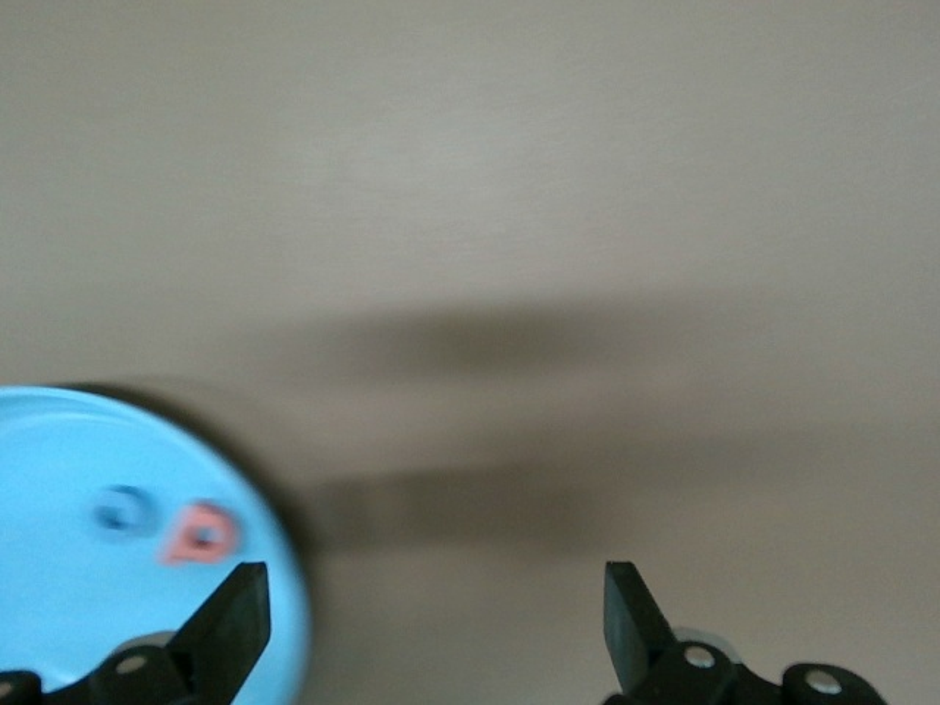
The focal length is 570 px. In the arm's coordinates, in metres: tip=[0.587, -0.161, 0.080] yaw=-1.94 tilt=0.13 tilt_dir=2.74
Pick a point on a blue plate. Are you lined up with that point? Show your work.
Blue plate: pixel (58, 616)
Where the gripper would land: (451, 457)
Offset right in the image ≈ -0.178 m
Offset up in the image ≈ -0.068 m
Image right, in the arm's axes = (cos(yaw), sin(yaw)) = (cos(-1.94), sin(-1.94)) = (-0.361, -0.933)
Image up, in the arm's axes = (-sin(yaw), cos(yaw)) = (0.933, -0.361)
Move = offset right × image right + offset up × image up = -0.178 × (-0.361, -0.933) + (-0.068) × (0.933, -0.361) = (0.001, 0.191) m
Goal = tip + move = (0.587, -0.161) + (0.001, 0.191) = (0.588, 0.030) m
Distance to move = √(0.001² + 0.191²) = 0.191 m
Lined up (within 0.02 m)? 0.191 ≥ 0.02, so no
